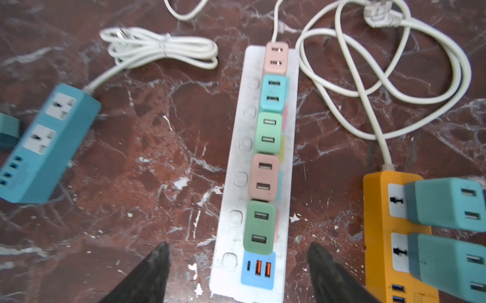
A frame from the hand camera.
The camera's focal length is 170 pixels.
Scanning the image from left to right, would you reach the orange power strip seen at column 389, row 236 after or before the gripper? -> after
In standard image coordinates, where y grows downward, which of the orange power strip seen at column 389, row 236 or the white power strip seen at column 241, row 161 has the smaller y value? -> the white power strip
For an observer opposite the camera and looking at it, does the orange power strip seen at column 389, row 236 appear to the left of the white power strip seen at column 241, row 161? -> yes
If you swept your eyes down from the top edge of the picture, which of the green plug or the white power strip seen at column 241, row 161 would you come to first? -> the white power strip
